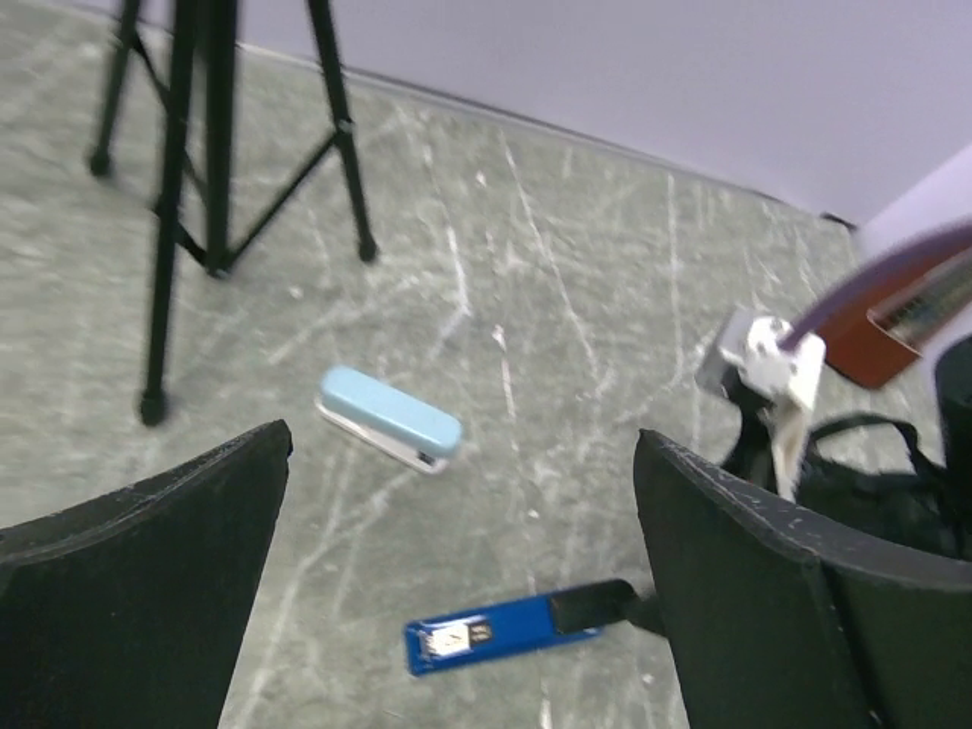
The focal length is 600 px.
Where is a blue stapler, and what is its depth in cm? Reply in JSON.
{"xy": [413, 432], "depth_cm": 40.5}
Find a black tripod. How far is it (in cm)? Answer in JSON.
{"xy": [220, 67], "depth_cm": 30.3}
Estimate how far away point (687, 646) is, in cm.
10.9
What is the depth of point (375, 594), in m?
0.39
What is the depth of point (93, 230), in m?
0.44
